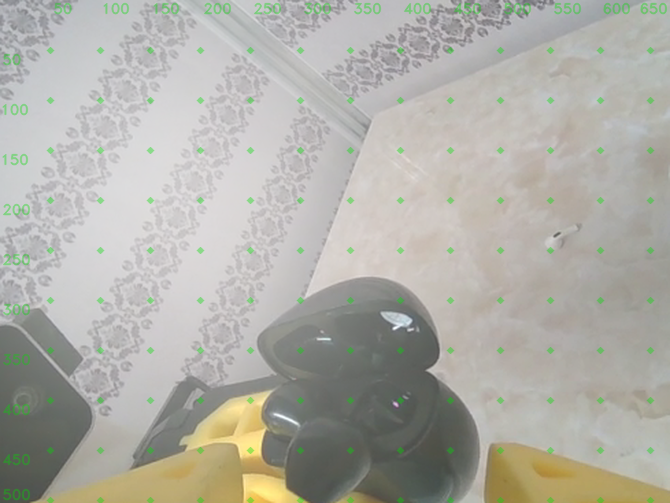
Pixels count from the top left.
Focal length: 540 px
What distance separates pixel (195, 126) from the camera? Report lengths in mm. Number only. 798
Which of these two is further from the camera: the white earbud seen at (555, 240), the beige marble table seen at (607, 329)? white earbud
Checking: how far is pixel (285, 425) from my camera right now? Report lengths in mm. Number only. 118
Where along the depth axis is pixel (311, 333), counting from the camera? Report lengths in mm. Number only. 122
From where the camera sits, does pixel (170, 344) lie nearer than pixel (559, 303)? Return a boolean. False
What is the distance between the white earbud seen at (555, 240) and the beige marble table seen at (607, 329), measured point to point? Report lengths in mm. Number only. 103
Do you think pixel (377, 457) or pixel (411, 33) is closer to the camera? pixel (377, 457)
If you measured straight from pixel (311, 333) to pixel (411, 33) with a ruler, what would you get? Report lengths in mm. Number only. 706
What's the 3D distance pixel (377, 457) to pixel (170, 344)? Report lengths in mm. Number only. 687
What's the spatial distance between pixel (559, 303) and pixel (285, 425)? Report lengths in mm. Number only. 402
